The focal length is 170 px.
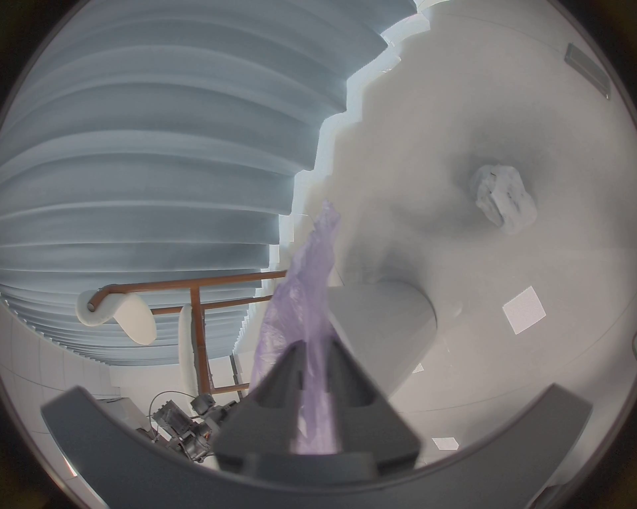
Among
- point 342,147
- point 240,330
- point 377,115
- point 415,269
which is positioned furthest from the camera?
point 240,330

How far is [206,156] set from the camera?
44.5cm

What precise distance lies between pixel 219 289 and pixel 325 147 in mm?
900

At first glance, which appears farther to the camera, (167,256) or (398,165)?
(167,256)

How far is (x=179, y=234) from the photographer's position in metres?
0.541

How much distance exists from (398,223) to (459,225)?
0.124 metres

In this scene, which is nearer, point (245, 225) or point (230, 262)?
point (245, 225)

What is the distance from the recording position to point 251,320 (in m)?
1.365

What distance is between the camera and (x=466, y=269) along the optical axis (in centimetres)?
23.0

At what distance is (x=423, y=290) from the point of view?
0.296 meters

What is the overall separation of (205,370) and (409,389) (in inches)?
22.54

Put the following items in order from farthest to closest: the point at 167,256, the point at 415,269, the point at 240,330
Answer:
1. the point at 240,330
2. the point at 167,256
3. the point at 415,269

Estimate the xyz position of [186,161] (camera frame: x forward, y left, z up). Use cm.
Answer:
(41.7, 41.2, 29.3)

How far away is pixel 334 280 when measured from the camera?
0.526 meters

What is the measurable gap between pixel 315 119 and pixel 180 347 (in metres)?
0.794

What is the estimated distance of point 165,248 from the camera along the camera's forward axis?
60.7cm

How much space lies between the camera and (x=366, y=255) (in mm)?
412

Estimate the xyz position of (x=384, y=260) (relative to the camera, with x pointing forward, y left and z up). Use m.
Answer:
(0.369, -0.150, -0.013)

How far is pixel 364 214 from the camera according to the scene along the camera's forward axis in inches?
16.37

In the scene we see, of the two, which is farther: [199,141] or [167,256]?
[167,256]

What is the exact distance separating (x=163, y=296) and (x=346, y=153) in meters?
1.138

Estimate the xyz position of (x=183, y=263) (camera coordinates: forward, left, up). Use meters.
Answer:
(0.665, 0.617, -0.039)

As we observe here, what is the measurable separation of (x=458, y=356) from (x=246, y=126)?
714 millimetres
